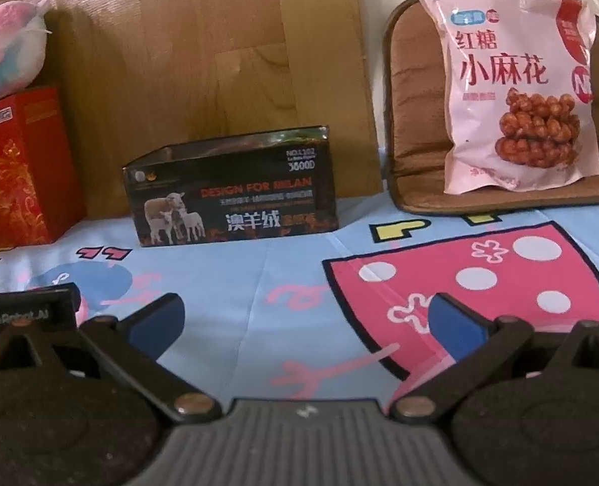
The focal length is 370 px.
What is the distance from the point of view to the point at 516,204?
29.7 cm

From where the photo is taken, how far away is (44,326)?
0.429 feet

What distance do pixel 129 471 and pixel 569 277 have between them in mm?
253

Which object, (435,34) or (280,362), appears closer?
(280,362)

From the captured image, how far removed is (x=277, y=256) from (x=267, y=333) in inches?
3.76

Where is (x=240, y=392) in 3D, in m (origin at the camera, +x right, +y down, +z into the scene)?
(-0.028, 0.073, 0.170)

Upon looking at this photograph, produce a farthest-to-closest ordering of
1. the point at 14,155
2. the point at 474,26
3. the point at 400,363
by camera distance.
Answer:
the point at 14,155
the point at 474,26
the point at 400,363

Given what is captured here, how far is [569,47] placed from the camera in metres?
0.280

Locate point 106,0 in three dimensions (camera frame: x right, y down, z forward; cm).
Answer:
(-24.9, -30.1, 35.6)

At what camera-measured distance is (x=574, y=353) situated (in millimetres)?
63

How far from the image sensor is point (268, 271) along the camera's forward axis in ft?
0.907

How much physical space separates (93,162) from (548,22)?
59.1 centimetres

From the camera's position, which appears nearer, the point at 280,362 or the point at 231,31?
the point at 280,362

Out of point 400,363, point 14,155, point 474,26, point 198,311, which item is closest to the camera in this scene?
point 400,363

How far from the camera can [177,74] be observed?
40.0 cm

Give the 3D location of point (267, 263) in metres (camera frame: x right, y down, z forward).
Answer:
(-0.024, 0.015, 0.288)

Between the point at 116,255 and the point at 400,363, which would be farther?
the point at 116,255

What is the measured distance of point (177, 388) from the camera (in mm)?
64

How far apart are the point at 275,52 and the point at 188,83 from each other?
0.112 metres

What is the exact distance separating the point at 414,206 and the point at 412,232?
5.0cm

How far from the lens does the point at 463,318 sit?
0.335 ft

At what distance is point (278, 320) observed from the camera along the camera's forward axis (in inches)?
8.62

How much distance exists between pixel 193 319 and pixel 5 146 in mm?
344
